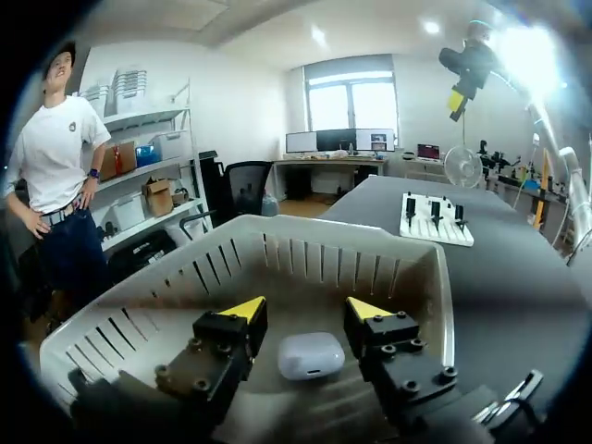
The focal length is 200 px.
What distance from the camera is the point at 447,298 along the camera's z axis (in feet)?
0.30

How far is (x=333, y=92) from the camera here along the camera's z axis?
2.84 m

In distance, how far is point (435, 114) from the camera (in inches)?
81.69

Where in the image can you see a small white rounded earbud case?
[311,354]

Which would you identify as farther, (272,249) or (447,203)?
(447,203)

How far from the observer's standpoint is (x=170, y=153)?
125.7 centimetres

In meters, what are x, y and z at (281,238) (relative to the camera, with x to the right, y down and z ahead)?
(-0.027, 0.014, 0.230)

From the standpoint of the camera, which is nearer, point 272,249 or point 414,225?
point 272,249

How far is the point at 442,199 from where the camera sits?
1.645 feet

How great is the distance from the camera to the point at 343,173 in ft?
10.33

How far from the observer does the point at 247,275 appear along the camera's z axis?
24.9 cm

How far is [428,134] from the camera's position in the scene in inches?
89.24

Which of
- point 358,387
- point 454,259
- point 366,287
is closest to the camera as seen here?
point 358,387

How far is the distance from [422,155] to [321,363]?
9.615 feet

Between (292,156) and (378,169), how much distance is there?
1.51m

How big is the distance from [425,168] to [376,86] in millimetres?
1596

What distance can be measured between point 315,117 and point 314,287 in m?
3.61

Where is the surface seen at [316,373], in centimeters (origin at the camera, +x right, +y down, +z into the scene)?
(0.8, 9.7, 10.2)
